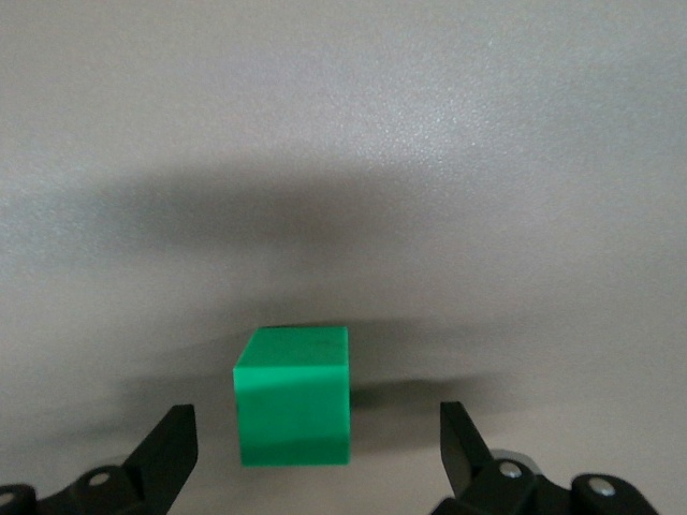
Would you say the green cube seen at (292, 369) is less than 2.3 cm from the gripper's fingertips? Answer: No.
